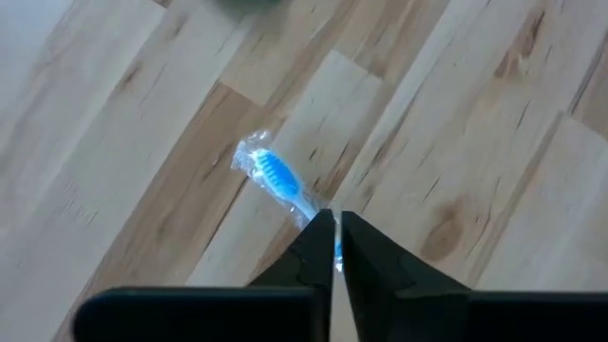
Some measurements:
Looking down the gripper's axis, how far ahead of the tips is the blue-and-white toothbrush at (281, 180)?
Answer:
0.045 meters
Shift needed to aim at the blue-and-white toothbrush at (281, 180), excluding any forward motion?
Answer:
Left: 0.022 meters / up: 0.000 meters
